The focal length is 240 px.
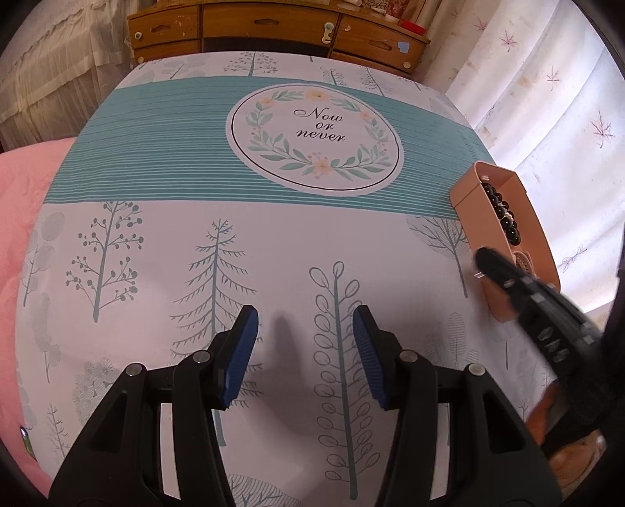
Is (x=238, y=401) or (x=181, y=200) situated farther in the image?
(x=181, y=200)

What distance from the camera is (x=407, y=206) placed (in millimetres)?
217

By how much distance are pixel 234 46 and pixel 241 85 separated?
2.259 feet

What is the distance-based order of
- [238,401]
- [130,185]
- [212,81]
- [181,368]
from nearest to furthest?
1. [181,368]
2. [238,401]
3. [130,185]
4. [212,81]

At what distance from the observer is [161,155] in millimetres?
195

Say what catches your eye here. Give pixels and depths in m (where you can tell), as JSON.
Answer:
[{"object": "tray", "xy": [465, 195], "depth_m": 0.211}, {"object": "pink cushion", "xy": [20, 187]}]

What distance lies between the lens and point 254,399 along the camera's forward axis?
128 millimetres

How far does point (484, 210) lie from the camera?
0.19 metres

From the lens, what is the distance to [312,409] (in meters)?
0.13

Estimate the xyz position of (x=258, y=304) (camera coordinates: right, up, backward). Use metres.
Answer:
(-0.032, -0.039, -0.156)

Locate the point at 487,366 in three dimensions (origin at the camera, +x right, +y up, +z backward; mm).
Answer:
(174, -116, -159)

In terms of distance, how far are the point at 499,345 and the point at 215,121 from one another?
1.271 ft

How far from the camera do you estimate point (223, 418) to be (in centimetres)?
11.8

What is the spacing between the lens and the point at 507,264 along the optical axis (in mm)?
121

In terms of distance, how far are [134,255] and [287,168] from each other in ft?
0.50

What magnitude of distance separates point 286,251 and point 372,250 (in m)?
0.07

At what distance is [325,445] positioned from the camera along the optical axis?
12.0cm

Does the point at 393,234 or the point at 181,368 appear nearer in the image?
the point at 181,368
